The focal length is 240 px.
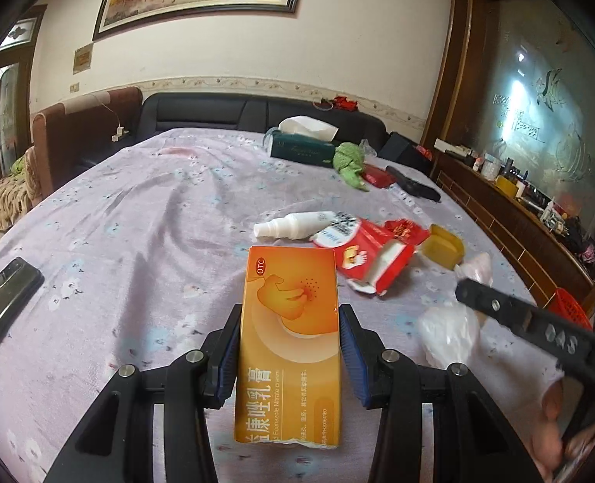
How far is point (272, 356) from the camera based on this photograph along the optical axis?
3.68 inches

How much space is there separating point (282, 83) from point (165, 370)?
186.2cm

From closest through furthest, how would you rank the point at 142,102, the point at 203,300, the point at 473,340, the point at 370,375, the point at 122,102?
1. the point at 370,375
2. the point at 473,340
3. the point at 203,300
4. the point at 122,102
5. the point at 142,102

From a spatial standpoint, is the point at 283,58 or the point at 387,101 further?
the point at 387,101

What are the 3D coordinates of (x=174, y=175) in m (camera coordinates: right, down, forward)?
(-0.208, -0.113, 0.356)

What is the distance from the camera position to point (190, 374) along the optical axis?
65 mm

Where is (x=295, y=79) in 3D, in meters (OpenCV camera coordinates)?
(-0.010, -1.195, 1.462)

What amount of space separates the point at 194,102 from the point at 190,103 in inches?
1.43

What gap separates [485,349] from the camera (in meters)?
0.181

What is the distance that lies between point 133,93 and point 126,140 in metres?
0.460

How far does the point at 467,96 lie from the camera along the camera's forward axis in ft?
3.246

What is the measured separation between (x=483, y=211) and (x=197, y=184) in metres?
1.059

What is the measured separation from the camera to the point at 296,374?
0.090 metres

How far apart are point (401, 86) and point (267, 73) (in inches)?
40.20

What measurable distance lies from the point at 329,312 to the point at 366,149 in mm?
1474

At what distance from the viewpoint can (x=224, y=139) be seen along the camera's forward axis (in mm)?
585

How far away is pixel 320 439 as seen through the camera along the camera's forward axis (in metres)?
0.071

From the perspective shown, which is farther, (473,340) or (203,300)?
(203,300)

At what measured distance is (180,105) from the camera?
4.384 ft

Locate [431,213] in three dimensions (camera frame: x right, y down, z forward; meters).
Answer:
(0.289, -0.062, 0.456)

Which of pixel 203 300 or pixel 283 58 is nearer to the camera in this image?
pixel 203 300

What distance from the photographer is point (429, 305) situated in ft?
0.744

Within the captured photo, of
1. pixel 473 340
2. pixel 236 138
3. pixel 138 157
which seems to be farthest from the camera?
pixel 236 138
